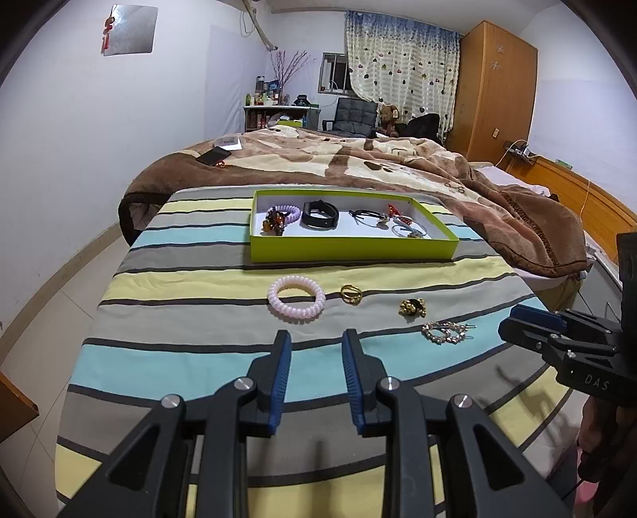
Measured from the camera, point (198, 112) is 1.50 m away.
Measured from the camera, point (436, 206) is 0.49 m away.
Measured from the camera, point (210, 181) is 0.65 m away.
